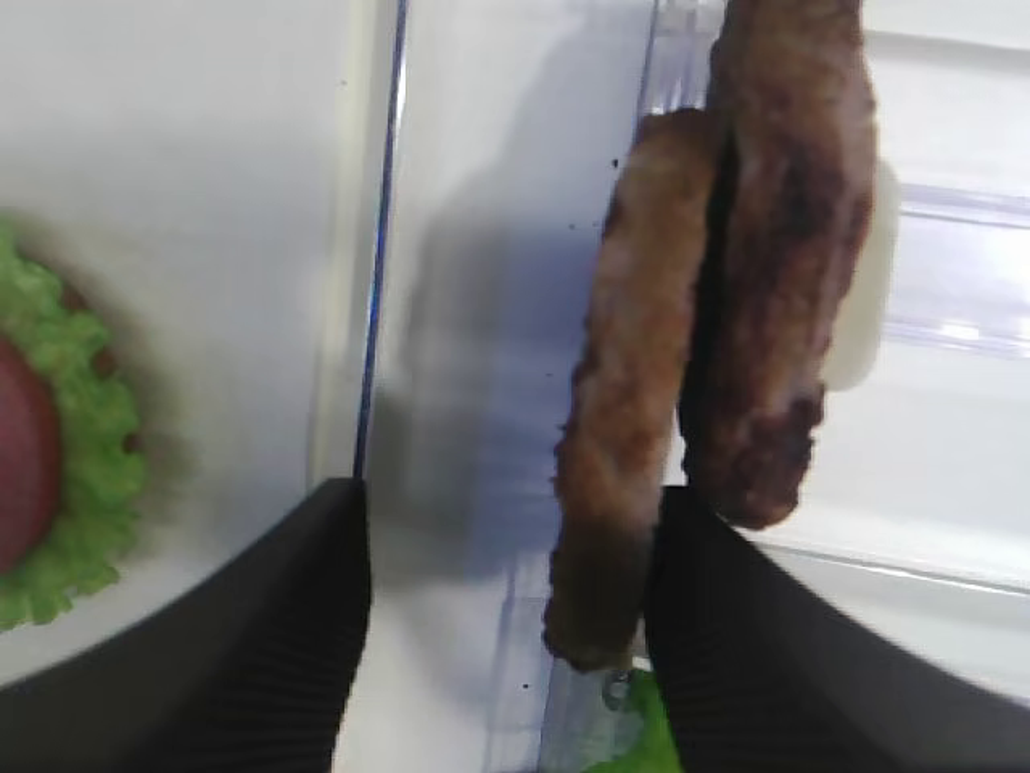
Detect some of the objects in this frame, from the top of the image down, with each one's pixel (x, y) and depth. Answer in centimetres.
- clear plastic tray: [951, 78], 16.8 cm
- red tomato slice: [29, 429], 18.3 cm
- green lettuce: [94, 525], 19.4 cm

